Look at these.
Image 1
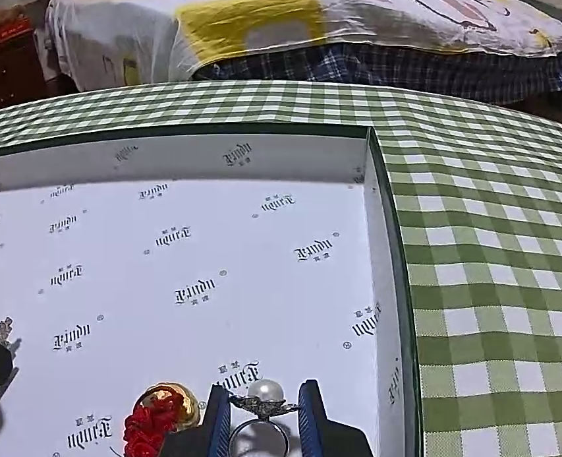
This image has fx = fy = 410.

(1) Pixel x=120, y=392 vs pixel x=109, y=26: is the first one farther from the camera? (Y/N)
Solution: N.
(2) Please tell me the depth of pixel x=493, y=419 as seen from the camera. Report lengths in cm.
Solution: About 12 cm.
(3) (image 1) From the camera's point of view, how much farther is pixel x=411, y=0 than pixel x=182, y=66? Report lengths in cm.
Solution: About 27 cm.
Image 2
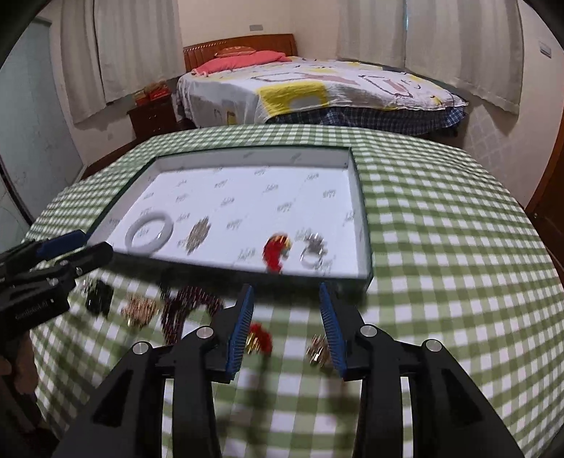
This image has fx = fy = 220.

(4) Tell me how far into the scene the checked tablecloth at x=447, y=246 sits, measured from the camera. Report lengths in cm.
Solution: About 19 cm.
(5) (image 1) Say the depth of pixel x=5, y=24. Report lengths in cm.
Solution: About 155 cm.
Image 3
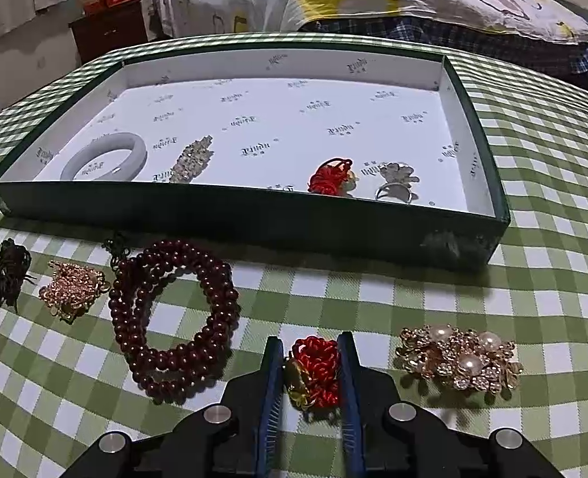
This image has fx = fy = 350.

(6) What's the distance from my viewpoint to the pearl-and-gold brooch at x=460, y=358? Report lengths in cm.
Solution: About 10 cm.
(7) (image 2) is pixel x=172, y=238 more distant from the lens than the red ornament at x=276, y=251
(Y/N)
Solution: Y.
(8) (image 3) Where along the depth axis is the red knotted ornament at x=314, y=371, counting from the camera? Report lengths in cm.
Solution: About 11 cm.
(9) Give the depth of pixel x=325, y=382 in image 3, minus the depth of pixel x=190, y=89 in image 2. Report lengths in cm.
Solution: -120 cm.
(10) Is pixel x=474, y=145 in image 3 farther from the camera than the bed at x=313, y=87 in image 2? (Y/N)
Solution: N.
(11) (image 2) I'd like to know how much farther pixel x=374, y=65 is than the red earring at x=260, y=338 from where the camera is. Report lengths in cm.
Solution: About 121 cm.
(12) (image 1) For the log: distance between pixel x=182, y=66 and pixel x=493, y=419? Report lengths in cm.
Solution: About 48 cm.
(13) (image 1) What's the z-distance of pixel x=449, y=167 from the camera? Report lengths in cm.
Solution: About 26 cm.
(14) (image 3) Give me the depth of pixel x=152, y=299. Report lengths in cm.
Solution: About 15 cm.
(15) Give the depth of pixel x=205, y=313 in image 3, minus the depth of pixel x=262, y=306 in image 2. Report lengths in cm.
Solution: -3 cm.
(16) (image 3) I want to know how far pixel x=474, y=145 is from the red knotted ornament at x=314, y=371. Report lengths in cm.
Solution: About 15 cm.
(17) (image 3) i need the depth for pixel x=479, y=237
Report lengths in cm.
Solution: About 13 cm.
